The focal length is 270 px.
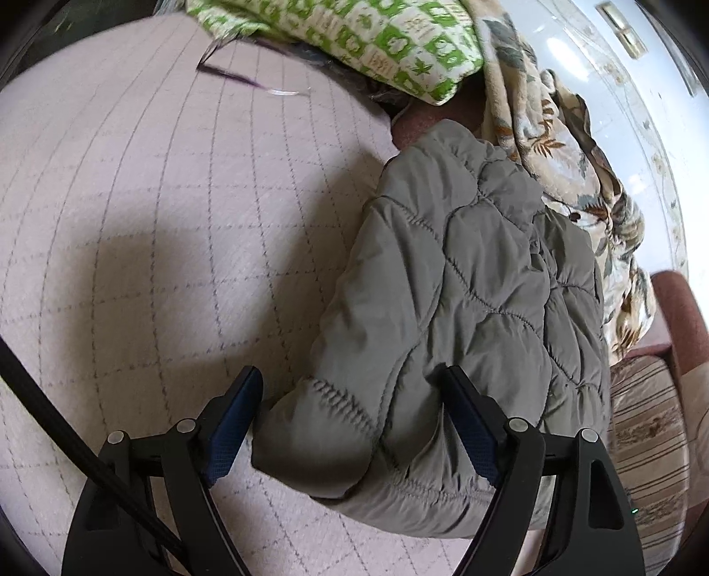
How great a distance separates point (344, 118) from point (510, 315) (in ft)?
0.991

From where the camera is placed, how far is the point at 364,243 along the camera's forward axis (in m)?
0.117

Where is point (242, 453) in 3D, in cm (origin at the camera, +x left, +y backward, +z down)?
(5.4, -10.8, 7.6)

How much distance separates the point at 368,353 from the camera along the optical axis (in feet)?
0.292

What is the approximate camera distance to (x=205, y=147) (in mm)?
163

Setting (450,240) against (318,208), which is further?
(318,208)

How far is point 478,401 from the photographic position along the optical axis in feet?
0.271

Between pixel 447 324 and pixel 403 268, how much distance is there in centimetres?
3.1

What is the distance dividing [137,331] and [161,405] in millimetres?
37

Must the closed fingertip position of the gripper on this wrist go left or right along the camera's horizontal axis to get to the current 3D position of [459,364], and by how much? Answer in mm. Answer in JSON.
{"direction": "right", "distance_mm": 45}

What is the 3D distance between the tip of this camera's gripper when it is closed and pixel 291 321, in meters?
0.047

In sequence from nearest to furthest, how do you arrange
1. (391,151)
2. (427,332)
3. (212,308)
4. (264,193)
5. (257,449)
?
(257,449) → (427,332) → (212,308) → (264,193) → (391,151)

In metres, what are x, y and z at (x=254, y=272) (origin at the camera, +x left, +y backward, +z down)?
(0.058, -0.153, -0.014)

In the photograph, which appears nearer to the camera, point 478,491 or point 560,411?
point 478,491

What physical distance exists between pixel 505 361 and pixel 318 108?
318 mm

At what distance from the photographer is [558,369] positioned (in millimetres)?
130

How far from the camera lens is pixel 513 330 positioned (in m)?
0.123

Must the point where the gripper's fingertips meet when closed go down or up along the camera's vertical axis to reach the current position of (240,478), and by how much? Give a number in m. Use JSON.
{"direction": "down", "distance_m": 0.053}

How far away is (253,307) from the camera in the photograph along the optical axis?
0.473 feet

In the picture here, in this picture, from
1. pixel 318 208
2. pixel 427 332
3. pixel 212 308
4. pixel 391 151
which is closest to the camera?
pixel 427 332

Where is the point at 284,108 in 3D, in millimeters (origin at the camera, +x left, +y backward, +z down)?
(73, -234, -199)

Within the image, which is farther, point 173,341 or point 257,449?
point 173,341

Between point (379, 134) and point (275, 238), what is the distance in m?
0.276

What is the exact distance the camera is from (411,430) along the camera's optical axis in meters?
0.085

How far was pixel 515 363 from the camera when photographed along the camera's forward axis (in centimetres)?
11.6

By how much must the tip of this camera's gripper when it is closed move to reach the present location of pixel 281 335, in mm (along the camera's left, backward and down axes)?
(40, -17, -13)

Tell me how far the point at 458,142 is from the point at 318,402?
0.212 meters
